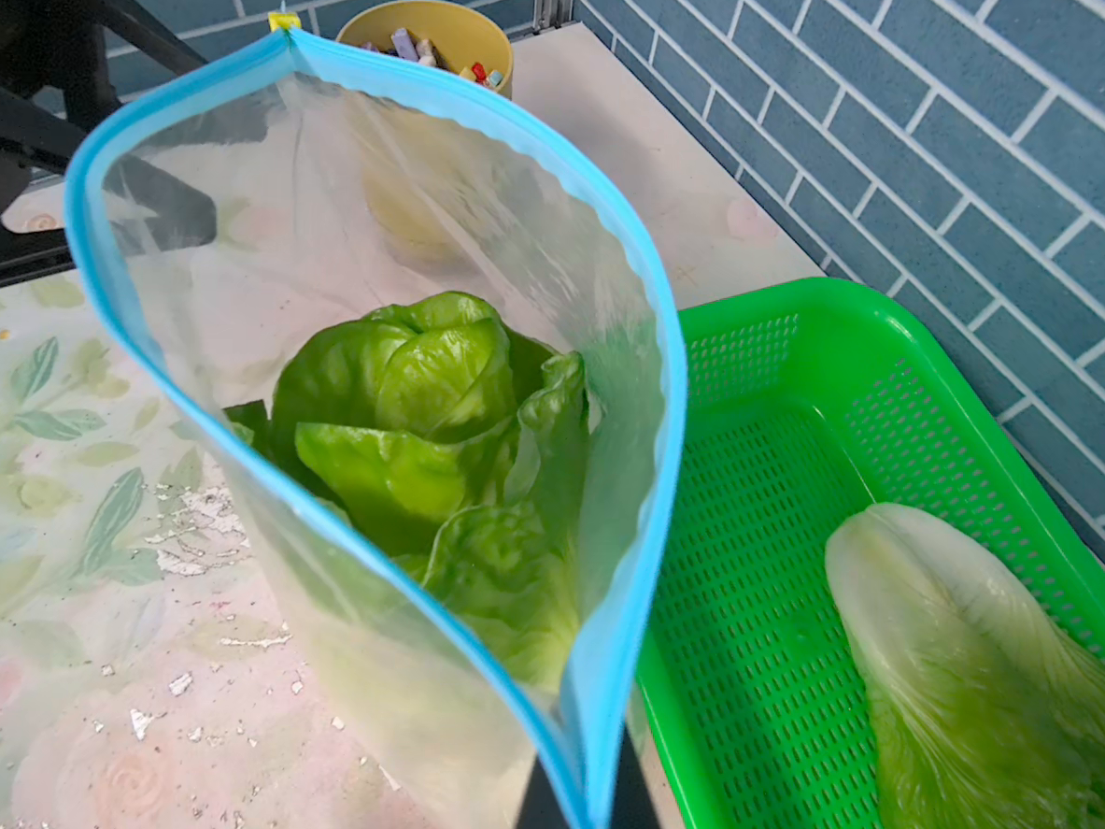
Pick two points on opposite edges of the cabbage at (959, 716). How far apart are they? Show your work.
Physical size ≈ 13.0 cm
Edges: (880, 797), (1053, 622)
Apparent size = sqrt((1053 - 880)^2 + (797 - 622)^2) = 246 px
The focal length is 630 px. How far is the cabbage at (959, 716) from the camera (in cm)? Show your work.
Distance from the camera = focal length * physical size / apparent size = 630 * 13.0 / 246 = 33.3 cm
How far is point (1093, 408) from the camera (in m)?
0.437
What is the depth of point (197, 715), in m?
0.352
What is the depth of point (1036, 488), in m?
0.380
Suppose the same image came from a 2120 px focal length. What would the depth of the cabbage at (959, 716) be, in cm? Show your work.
Distance from the camera = focal length * physical size / apparent size = 2120 * 13.0 / 246 = 112.0 cm
